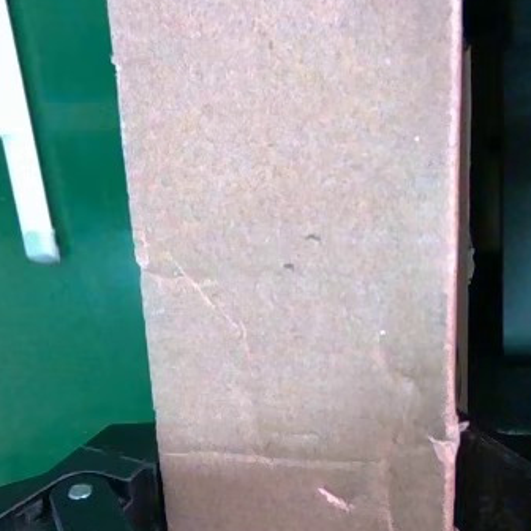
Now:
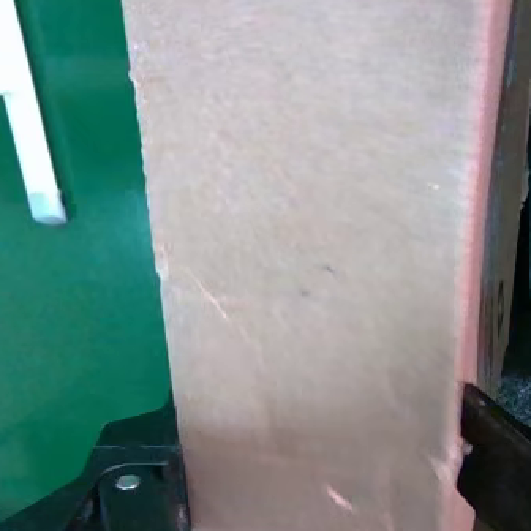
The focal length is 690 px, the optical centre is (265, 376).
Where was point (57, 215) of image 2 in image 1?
[51, 254]
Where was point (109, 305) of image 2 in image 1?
[98, 343]
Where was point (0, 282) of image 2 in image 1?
out of view
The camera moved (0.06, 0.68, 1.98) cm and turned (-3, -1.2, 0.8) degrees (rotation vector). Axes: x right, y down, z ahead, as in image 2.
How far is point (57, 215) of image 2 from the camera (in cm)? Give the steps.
In image 1: (51, 254)
Lens distortion: small
Without the rotation = (51, 254) rotated by (3, 1.2, -0.8) degrees = (63, 220)
Parallax in x = 63 - 57 = 6 px, too small to triangulate
Depth ~ 129.8 cm
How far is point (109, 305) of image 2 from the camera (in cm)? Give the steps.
In image 1: (98, 343)
Lens distortion: small
Without the rotation = (98, 343) rotated by (3, 1.2, -0.8) degrees = (112, 309)
Parallax in y = 309 - 305 = 4 px, too small to triangulate
Depth ~ 137.3 cm
